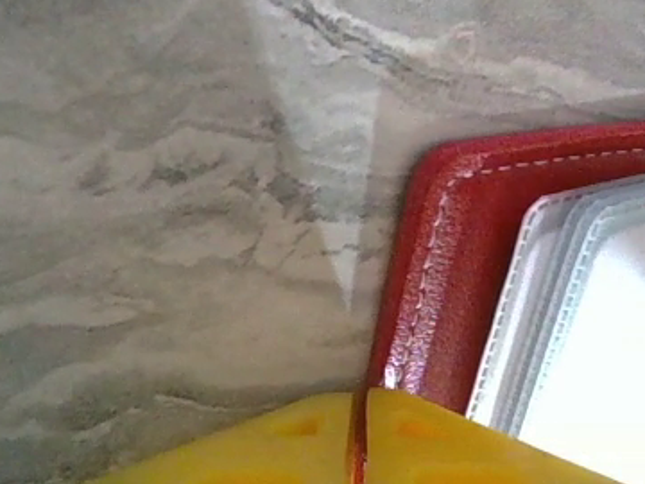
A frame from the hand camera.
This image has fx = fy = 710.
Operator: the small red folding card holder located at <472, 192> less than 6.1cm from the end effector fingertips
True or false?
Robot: true
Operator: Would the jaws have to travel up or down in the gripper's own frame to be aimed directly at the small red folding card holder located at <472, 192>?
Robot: up
